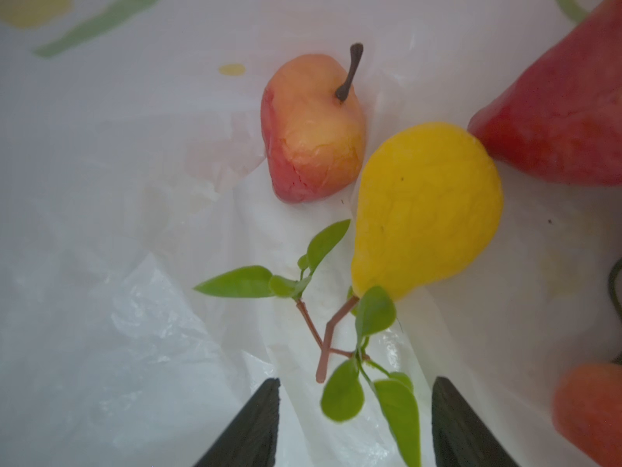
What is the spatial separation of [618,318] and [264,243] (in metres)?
0.17

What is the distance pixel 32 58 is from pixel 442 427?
1.255 feet

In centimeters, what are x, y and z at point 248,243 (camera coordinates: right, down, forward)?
(-4.1, 0.7, 18.1)

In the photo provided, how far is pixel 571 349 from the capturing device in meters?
0.09

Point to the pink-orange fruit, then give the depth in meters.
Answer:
(314,132), 0.118 meters

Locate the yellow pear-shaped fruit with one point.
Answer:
[427, 210]

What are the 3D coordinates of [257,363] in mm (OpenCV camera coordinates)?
(-34, 81, 176)

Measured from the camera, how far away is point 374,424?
5.32 inches

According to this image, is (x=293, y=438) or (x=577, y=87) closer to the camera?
(x=577, y=87)

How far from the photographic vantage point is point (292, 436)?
0.16m

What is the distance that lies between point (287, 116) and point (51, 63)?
27.2 centimetres

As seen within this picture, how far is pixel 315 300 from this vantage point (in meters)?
0.15

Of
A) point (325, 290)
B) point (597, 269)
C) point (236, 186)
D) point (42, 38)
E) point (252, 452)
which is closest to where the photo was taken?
point (252, 452)

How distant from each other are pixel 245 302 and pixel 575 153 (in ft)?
0.59

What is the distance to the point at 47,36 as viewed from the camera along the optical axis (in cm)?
24.5

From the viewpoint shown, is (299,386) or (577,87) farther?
(299,386)

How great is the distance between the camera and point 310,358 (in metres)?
0.16

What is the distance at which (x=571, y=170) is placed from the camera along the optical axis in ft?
0.26

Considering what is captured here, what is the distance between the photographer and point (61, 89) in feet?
0.91
